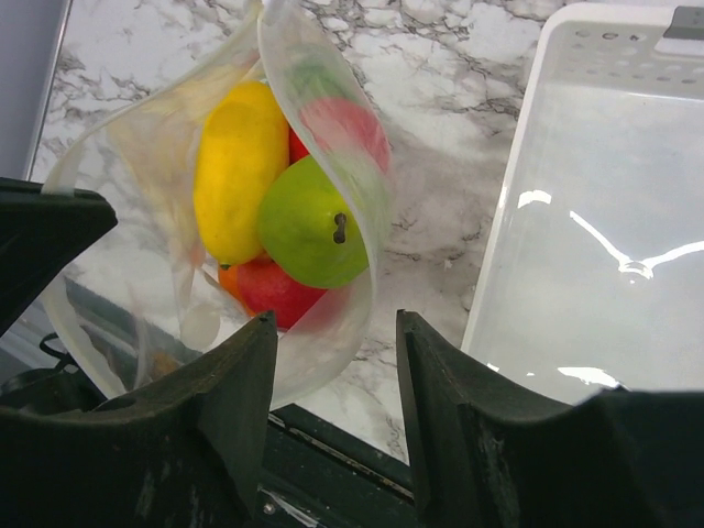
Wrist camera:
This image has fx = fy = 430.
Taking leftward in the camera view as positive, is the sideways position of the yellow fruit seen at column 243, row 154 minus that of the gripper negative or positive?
Positive.
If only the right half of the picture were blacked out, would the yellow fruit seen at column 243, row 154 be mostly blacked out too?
No.
